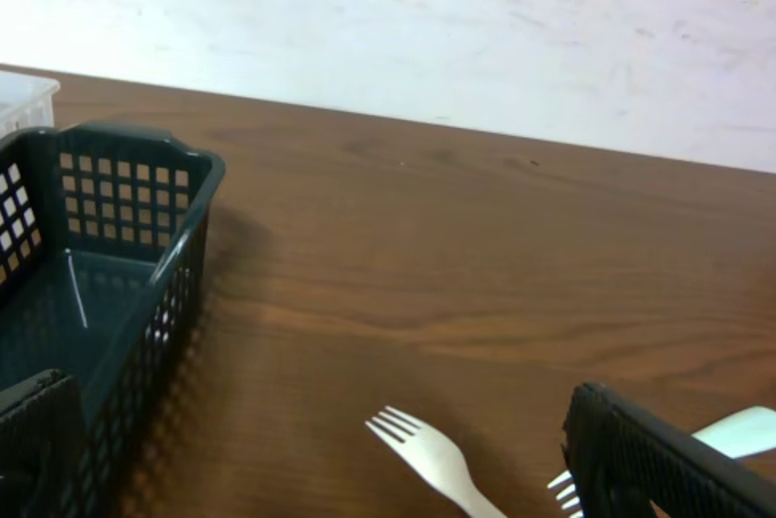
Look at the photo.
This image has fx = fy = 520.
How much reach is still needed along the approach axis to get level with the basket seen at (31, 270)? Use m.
0.21
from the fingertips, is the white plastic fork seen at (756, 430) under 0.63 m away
Yes
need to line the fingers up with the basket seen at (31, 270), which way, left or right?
left
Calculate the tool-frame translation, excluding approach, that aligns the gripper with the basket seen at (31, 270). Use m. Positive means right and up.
(-0.18, -0.09)
